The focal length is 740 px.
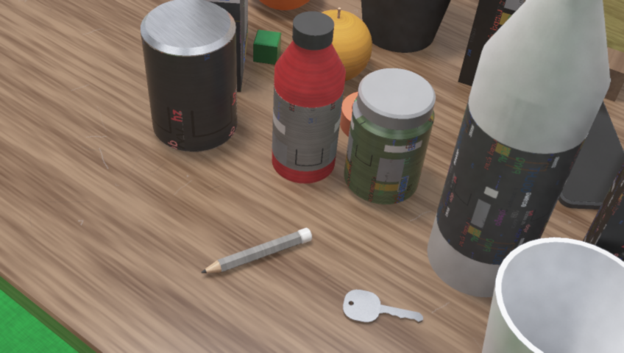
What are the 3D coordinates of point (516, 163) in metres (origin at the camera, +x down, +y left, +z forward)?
(-0.008, -0.124, 0.447)

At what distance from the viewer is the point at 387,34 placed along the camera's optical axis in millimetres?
733

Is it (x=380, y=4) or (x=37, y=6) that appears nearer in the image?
(x=380, y=4)

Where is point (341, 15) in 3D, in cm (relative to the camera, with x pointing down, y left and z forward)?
(-14.7, -2.7, 67.6)

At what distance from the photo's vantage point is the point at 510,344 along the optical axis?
40.5 cm

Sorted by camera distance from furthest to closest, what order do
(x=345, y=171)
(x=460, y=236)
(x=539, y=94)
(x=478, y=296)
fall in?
(x=345, y=171) > (x=478, y=296) > (x=460, y=236) > (x=539, y=94)

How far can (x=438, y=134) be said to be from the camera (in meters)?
0.667

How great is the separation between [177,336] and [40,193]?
0.584ft

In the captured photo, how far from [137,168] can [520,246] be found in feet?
1.072

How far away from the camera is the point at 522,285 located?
1.514ft

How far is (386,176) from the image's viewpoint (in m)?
0.573

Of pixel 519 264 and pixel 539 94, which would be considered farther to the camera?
pixel 519 264

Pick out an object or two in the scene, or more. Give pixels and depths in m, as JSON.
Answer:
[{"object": "key", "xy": [372, 309], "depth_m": 0.529}, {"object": "bottle", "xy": [307, 101], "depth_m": 0.550}, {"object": "cube", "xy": [266, 47], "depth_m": 0.707}, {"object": "can", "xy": [191, 73], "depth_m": 0.566}]

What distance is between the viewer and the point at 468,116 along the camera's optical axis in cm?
46.4

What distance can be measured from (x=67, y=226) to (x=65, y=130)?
11.0 centimetres

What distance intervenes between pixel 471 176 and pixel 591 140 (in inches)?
9.47

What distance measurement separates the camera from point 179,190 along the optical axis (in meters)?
0.601

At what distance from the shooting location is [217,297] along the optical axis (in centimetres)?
53.2
